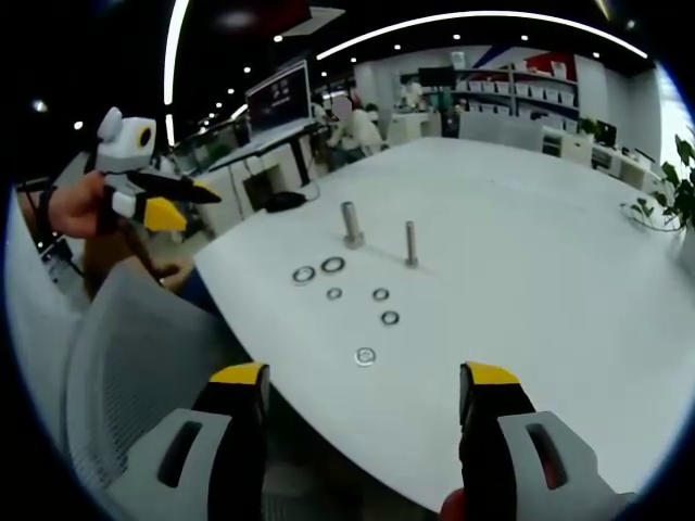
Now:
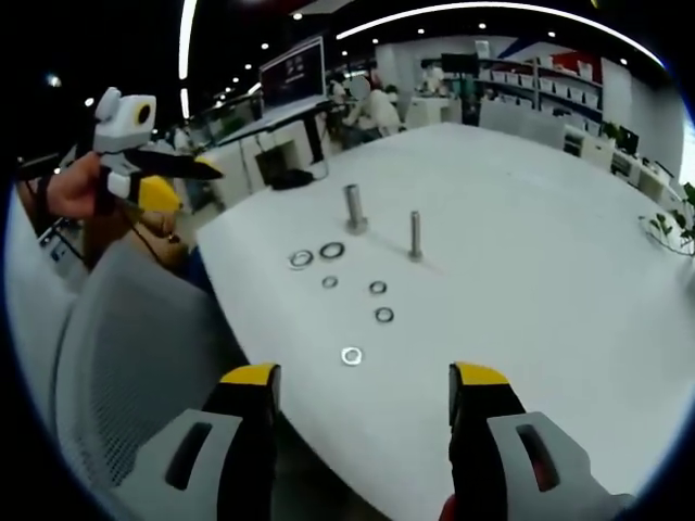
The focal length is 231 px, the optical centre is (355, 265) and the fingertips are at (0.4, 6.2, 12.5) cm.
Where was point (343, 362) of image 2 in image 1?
[357, 364]
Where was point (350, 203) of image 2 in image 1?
[346, 219]
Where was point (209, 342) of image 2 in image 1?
[215, 361]
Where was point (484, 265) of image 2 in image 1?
[477, 266]
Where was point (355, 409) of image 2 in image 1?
[373, 406]
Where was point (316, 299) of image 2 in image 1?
[322, 310]
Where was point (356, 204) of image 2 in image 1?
[353, 220]
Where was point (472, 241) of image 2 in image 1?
[464, 245]
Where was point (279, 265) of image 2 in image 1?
[283, 282]
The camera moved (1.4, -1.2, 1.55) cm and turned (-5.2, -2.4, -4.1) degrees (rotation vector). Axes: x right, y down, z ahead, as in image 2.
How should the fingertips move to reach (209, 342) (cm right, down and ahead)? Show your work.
In image 1: (215, 361)
Lens distortion: too large to triangulate
Depth by eye: about 23.6 cm
Right of the camera: about -18.5 cm
Down from the camera: about 9.8 cm
From the fingertips = (right, down, depth) - fingertips = (-18.5, 9.8, 23.6) - (0.4, 6.2, 12.5) = (-18.9, 3.6, 11.1) cm
Between the fingers? no
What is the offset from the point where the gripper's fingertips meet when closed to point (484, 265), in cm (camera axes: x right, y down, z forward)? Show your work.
In image 1: (477, 266)
Lens distortion: too large to triangulate
Depth by eye: about 24.2 cm
Right of the camera: about 15.2 cm
Down from the camera: about 0.0 cm
From the fingertips = (right, down, depth) - fingertips = (15.2, 0.0, 24.2) - (0.4, 6.2, 12.5) = (14.8, -6.2, 11.7) cm
Between the fingers? no
